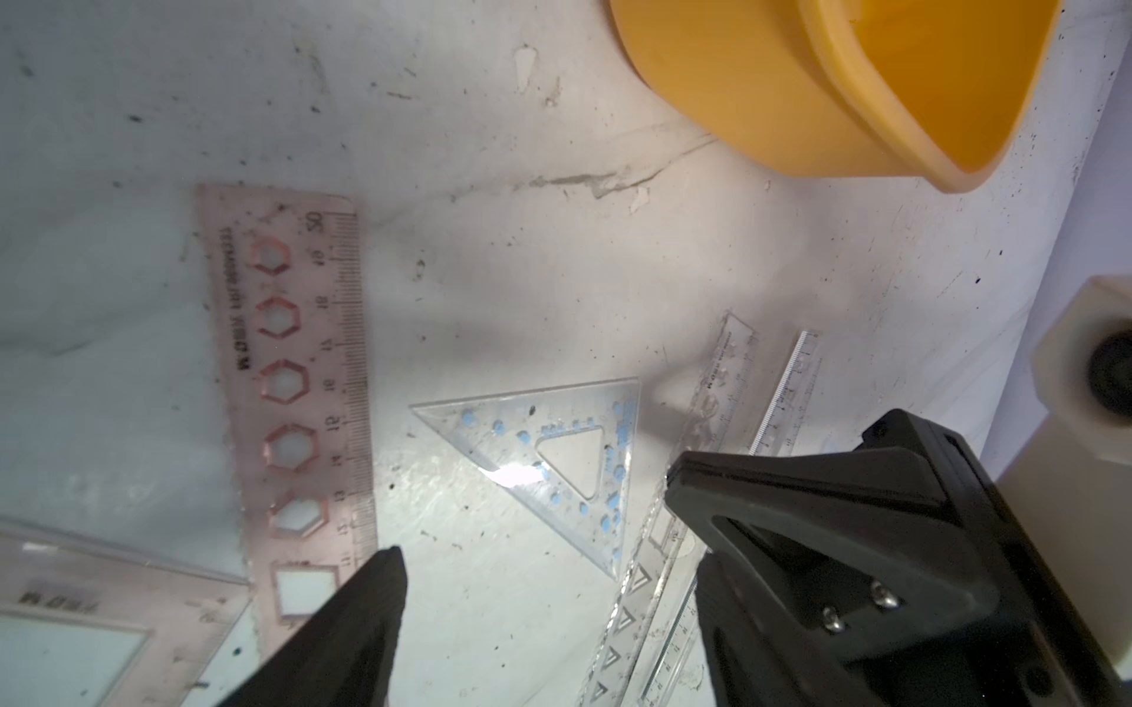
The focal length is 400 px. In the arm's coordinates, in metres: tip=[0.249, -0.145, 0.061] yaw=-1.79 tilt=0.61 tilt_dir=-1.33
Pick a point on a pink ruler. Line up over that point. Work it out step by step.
Pink ruler: pixel (349, 380)
Going straight down, the gripper lands at: (484, 484)
Gap right in the picture ≈ -0.037 m
Gap up in the picture ≈ 0.040 m
Picture right, in the arm's axes = (cos(yaw), sin(yaw)) = (cos(-1.79), sin(-1.79)) = (-0.217, -0.976)
Picture up, in the arm's axes = (-sin(yaw), cos(yaw)) = (0.976, -0.217)
Move = gap right × picture right + gap up × picture up = -0.037 × (-0.217, -0.976) + 0.040 × (0.976, -0.217) = (0.047, 0.027) m
Goal = tip + move = (0.249, -0.145) + (0.047, 0.027) = (0.296, -0.118) m
Length of the move = √(0.047² + 0.027²) = 0.054 m
Lined up before moving (within 0.02 m)? 0.054 ≥ 0.02, so no
